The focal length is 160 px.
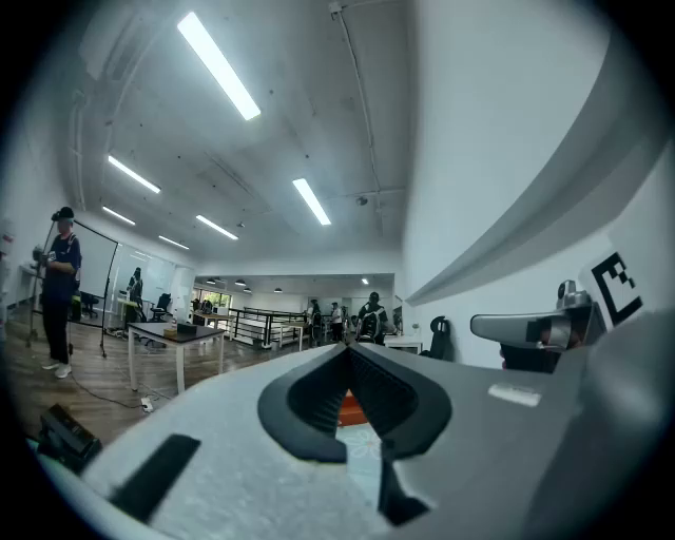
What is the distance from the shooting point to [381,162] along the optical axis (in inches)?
76.08

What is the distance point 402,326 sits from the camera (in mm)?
3220

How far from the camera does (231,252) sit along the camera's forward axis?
16.046ft

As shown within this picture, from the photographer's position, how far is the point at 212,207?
329.4cm

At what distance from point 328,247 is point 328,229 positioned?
1.523ft

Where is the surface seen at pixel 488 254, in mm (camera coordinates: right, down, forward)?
(837, -70, 711)

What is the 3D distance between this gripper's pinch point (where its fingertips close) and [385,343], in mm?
2506

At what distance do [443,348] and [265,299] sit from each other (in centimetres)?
569.1

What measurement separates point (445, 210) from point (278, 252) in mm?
4304

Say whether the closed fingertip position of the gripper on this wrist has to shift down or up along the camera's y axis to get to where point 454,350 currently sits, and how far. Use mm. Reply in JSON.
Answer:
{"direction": "down", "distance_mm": 651}

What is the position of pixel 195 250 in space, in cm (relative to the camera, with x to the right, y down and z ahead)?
(-625.6, -71.6, 543.2)

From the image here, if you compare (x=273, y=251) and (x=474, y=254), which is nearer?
(x=474, y=254)

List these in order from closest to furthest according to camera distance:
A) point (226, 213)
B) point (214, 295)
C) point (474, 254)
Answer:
1. point (474, 254)
2. point (226, 213)
3. point (214, 295)

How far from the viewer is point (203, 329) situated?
5.511 feet

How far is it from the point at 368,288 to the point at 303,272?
2.357m

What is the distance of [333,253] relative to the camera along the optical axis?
4.025 m

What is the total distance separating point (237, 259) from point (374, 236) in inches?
171.97

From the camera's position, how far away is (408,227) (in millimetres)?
2420

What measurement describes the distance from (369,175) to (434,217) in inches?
62.77

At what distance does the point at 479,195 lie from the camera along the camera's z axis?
0.515 m

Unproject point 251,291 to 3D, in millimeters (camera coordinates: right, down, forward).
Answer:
(-3450, 947, 5628)

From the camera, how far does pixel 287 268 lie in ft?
13.853

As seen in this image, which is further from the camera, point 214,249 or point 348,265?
point 214,249

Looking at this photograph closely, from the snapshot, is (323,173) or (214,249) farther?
(214,249)

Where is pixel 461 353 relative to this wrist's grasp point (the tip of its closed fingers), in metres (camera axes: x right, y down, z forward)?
(0.908, 0.610, 0.845)

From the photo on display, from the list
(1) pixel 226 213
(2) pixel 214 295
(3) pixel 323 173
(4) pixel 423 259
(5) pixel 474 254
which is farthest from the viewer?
(2) pixel 214 295

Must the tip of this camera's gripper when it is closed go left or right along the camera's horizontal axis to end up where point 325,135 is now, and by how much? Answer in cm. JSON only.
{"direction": "left", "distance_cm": 21.6}
